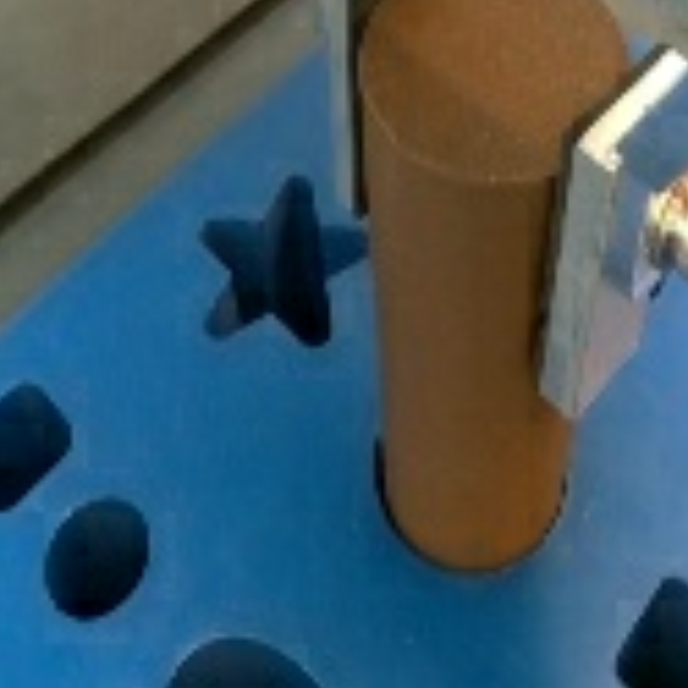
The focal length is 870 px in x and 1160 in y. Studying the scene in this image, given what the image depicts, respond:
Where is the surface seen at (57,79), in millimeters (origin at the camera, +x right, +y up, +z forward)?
(-97, 67, 310)

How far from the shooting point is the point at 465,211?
12.1cm

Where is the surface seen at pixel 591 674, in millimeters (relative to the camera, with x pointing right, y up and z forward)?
(49, -49, 165)

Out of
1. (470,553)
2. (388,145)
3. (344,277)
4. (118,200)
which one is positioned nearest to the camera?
(388,145)

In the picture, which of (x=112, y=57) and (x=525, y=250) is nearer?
(x=525, y=250)

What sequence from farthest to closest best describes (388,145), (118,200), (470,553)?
(118,200)
(470,553)
(388,145)

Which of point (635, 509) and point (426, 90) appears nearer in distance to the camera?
point (426, 90)

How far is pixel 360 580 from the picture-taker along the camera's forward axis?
0.180m

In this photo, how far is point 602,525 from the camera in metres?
0.180

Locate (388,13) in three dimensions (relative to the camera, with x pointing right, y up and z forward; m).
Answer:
(0.007, 0.038, 0.136)

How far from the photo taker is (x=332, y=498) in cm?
19.1

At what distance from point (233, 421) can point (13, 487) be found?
0.062 m

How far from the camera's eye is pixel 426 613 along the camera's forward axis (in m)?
0.175

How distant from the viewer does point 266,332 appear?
0.215 metres

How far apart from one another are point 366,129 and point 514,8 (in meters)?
0.027

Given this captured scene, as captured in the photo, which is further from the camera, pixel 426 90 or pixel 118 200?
pixel 118 200

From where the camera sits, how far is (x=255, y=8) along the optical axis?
1.147 ft

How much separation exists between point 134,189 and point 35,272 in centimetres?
3.9

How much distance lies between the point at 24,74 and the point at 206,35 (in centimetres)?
6.6

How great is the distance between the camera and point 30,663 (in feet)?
0.587

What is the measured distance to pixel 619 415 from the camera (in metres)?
0.194

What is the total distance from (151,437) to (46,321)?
4.2cm

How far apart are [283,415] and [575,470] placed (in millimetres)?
68
